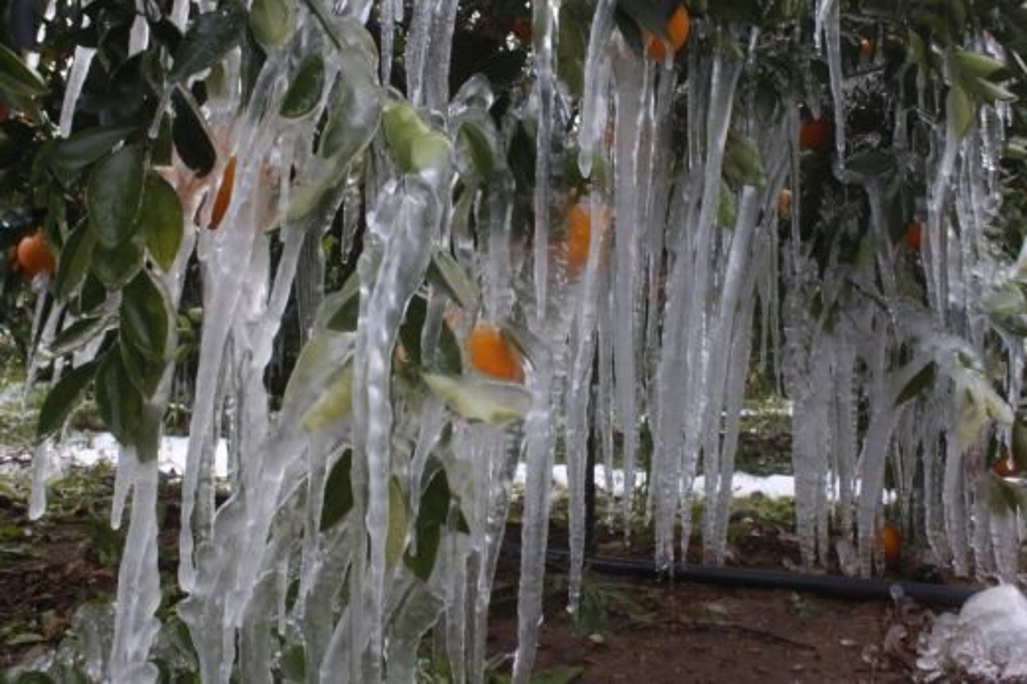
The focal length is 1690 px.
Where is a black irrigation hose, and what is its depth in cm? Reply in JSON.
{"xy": [781, 582], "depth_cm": 260.5}
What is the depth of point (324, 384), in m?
0.981
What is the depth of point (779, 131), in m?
2.127
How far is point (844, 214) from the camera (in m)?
2.381
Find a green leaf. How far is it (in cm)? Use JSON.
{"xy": [340, 133], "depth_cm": 99.5}
